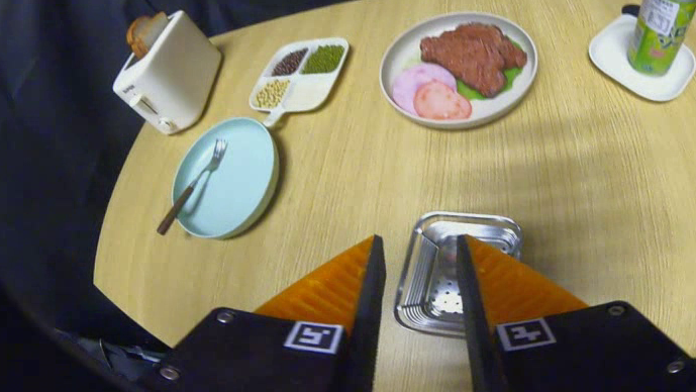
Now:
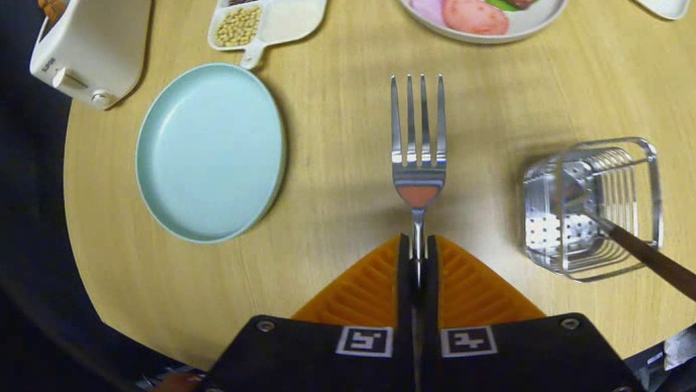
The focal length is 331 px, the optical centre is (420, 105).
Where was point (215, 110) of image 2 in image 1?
[239, 153]
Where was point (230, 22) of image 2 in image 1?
[268, 89]
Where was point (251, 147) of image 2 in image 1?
[253, 184]
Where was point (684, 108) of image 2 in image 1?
[653, 197]
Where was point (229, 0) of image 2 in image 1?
[272, 72]
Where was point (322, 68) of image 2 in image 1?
[319, 135]
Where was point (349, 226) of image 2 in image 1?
[302, 250]
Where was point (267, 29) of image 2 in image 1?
[288, 99]
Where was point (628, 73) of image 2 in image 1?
[589, 159]
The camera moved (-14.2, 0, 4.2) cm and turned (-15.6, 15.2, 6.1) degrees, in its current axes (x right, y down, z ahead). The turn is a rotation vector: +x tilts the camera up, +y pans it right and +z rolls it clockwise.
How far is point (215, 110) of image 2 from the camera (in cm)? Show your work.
Match in image 1: (239, 153)
Lens distortion: too large to triangulate
Estimated depth ~ 32.0 cm
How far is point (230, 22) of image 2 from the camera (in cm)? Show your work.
Match in image 1: (268, 89)
Lens distortion: too large to triangulate
Estimated depth ~ 36.2 cm
